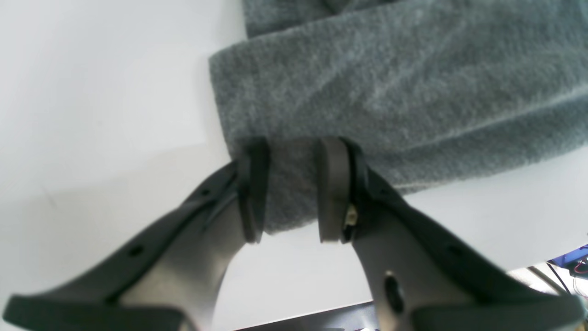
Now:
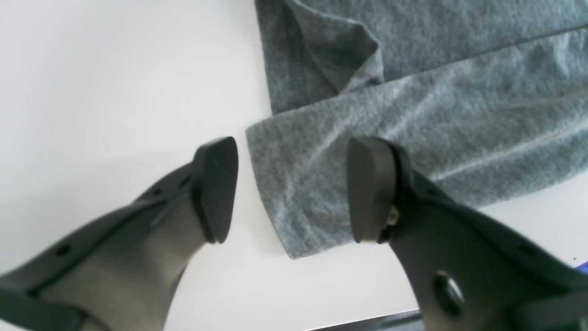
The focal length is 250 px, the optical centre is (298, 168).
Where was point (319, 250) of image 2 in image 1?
[301, 222]
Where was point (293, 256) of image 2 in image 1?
[268, 230]
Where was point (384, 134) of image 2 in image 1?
[395, 75]
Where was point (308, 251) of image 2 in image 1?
[288, 222]
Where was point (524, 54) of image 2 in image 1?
out of view
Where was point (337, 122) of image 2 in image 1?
[336, 54]
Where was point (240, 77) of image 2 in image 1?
out of view
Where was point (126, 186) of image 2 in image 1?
[43, 132]
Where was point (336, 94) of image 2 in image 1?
[336, 13]
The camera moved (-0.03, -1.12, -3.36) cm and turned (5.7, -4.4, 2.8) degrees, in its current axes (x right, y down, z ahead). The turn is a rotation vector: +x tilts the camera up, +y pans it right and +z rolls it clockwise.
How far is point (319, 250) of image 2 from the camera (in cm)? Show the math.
Same point in image 1: (301, 222)
Lens distortion: small
Corrected for the turn = (301, 222) rotated by (-5.7, 4.4, -2.8) degrees = (324, 248)
Disparity in x = 324 - 319 = 5 px, too small to triangulate
Depth by eye ≈ 15.4 cm
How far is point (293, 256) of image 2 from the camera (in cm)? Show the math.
Same point in image 1: (268, 230)
Lens distortion: small
Corrected for the turn = (268, 230) rotated by (-5.7, 4.4, -2.8) degrees = (290, 258)
Disparity in x = 290 - 293 = -3 px, too small to triangulate
Depth by eye ≈ 15.6 cm
